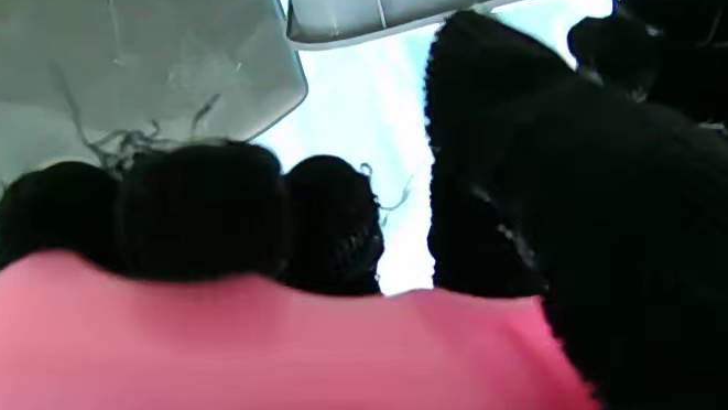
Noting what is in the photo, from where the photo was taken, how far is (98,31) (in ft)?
1.393

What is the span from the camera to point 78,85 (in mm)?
422

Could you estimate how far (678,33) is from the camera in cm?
15.8

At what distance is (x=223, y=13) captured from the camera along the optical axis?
486 mm

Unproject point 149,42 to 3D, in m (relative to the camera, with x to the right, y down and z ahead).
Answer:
(-0.162, -0.123, 0.450)

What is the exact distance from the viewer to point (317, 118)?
1.851 feet

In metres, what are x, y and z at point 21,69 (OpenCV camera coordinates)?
(-0.226, -0.090, 0.397)

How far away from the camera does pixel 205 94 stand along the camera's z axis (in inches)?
19.16

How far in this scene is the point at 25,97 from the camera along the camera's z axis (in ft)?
1.315

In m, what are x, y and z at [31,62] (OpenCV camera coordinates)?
(-0.221, -0.096, 0.399)

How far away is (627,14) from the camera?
0.153 meters

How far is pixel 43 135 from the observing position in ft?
1.351
